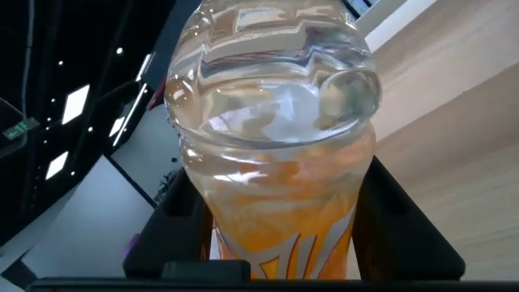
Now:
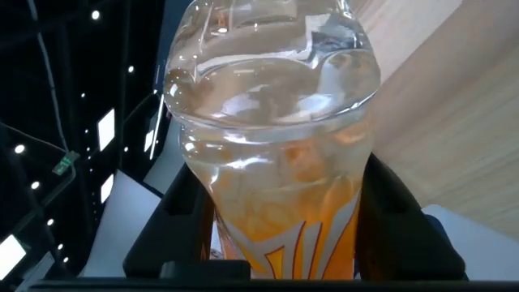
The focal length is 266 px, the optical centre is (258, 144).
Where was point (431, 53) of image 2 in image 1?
[431, 126]
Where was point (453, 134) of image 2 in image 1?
[446, 202]
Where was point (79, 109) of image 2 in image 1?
[52, 76]
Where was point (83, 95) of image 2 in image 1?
[60, 63]
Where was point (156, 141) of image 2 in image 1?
[125, 129]
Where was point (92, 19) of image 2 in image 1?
out of view
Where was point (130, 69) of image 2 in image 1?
[119, 50]
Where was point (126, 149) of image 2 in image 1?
[90, 129]
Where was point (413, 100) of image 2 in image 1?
[410, 163]
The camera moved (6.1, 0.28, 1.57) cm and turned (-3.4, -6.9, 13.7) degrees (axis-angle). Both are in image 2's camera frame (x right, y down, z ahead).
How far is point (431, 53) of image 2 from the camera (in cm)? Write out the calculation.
Match in image 1: (431, 126)
Lens distortion: small
Corrected for the turn = (431, 126) rotated by (3.4, 6.9, -13.7) degrees = (470, 59)
Parallax in x = 470 - 431 = 39 px
Pixels from centre = 470 - 258 = 212 px
Depth = (focal length × move right - pixels from centre × move ahead) / parallax = (266 × 6.1 - 212 × 1.57) / 39 = (1622.6 - 332.84) / 39 = 1289.76 / 39 = 33.1 cm
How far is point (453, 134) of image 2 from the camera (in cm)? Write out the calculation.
Match in image 1: (446, 202)
Lens distortion: small
Corrected for the turn = (446, 202) rotated by (3.4, 6.9, -13.7) degrees = (505, 136)
Parallax in x = 505 - 453 = 52 px
Pixels from centre = 505 - 258 = 247 px
Depth = (focal length × move right - pixels from centre × move ahead) / parallax = (266 × 6.1 - 247 × 1.57) / 52 = (1622.6 - 387.79) / 52 = 1234.81 / 52 = 23.7 cm
